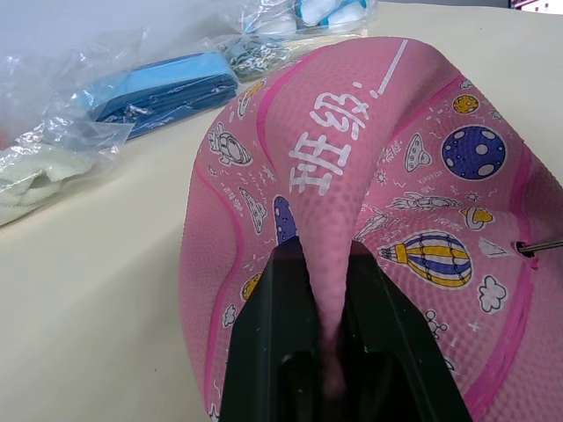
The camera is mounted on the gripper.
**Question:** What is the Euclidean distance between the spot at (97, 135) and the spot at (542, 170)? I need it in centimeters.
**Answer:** 35.2 centimetres

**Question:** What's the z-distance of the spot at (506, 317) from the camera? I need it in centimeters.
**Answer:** 8.9 centimetres

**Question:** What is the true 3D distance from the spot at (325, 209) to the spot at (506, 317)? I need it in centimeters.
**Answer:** 6.3 centimetres

